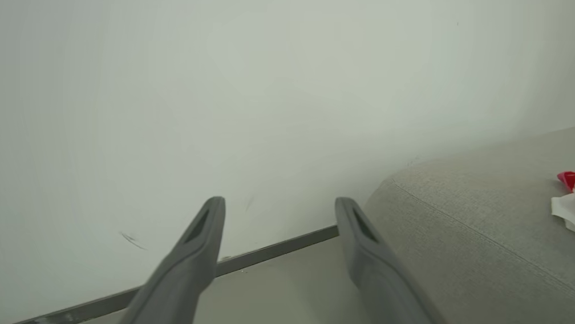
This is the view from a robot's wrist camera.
- Give the depth of the dark grey skirting strip seen at (274, 250) relative to the camera.
- 75.4 cm
- How much distance separates the camera from the plain white wall seen at (178, 82)?
- 49.4 cm
- How far is it from the plain white wall seen at (178, 82) over to the dark grey skirting strip seen at (274, 250)?
- 49.2 cm
- Which sits further from the lens, pixel (446, 276) or pixel (188, 50)?
- pixel (188, 50)
- Give the 3D distance separating pixel (239, 72) and pixel (229, 33).
- 6.7 cm
- What's the camera's distance to pixel (295, 271)?
- 72.4 cm
- I'm trying to figure out if pixel (229, 33) or pixel (222, 308) is closer to the camera. Which?
- pixel (229, 33)
